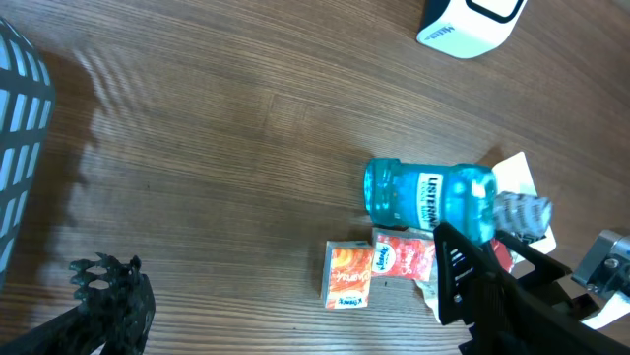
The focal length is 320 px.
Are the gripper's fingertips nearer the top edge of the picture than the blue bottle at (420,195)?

No.

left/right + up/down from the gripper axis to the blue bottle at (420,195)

3.8 in to the right / 2.8 in down.

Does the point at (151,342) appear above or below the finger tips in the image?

Below.

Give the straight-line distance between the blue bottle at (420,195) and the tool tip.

~8.8 in.

